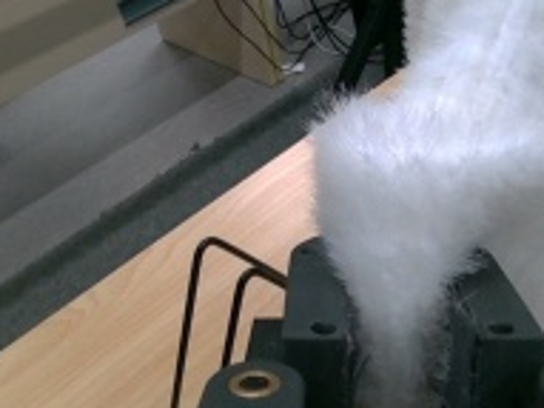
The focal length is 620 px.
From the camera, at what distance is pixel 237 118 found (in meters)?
1.74

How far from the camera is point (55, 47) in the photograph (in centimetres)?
139.8

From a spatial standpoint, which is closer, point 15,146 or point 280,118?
point 280,118

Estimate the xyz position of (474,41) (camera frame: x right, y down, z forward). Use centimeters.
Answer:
(3.1, -2.5, 9.5)

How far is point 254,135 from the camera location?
5.472ft

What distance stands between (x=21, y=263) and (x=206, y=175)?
18.75 inches

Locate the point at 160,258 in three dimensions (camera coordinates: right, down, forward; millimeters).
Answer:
(-87, 44, 501)

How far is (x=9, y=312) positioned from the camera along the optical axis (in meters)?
1.36

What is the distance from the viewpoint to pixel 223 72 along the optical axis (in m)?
1.94

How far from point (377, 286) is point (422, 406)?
0.066 ft

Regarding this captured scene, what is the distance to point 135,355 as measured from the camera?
1.418 feet

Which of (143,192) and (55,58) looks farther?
(143,192)

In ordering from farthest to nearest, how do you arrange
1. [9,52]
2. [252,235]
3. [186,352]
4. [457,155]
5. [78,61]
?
[78,61], [9,52], [252,235], [186,352], [457,155]

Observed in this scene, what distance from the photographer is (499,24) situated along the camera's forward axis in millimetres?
93

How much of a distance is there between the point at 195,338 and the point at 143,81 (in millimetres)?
1657

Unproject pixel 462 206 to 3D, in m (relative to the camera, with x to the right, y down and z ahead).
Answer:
(0.029, 0.000, 0.091)

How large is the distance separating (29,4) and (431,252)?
4.594ft

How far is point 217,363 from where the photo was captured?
41.3 cm

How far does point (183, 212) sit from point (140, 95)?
591 millimetres

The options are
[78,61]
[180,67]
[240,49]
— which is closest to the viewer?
[78,61]

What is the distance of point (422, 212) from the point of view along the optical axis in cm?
9.0

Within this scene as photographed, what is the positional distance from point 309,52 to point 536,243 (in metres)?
1.87

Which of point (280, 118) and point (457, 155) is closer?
point (457, 155)
